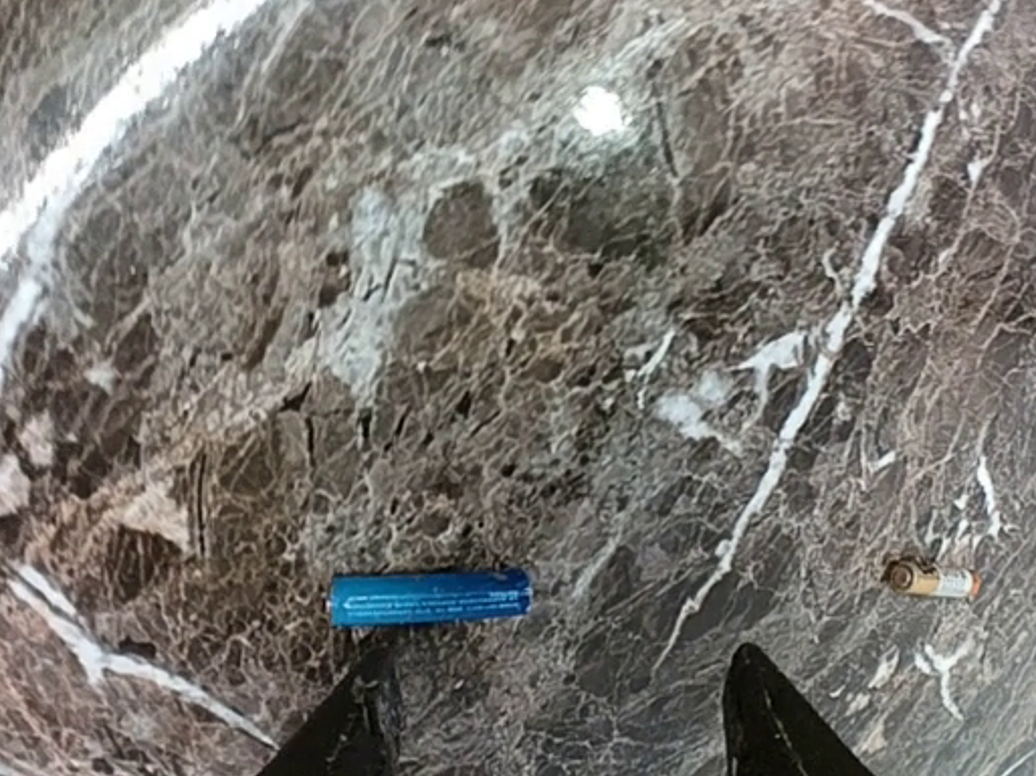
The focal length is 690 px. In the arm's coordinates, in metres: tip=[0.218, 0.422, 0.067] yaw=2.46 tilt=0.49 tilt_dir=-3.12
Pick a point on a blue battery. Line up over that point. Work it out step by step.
Blue battery: at (425, 599)
Where the gripper would land: (470, 543)
Offset right in the image: about -0.012 m
Offset up in the image: about -0.007 m
Image right, in the arm's axes = (cos(yaw), sin(yaw)) = (cos(2.46), sin(2.46)) = (-0.777, 0.630)
Image up, in the arm's axes = (-sin(yaw), cos(yaw)) = (-0.630, -0.777)
Move = offset right * image right + offset up * image up = -0.012 * (-0.777, 0.630) + (-0.007) * (-0.630, -0.777) = (0.014, -0.002) m
Goal = tip + move = (0.218, 0.422) + (0.014, -0.002) = (0.232, 0.420) m
Distance to move = sqrt(0.014^2 + (-0.002)^2) = 0.014 m
Lined up before the move (within 0.02 m)? 0.014 < 0.02, so yes
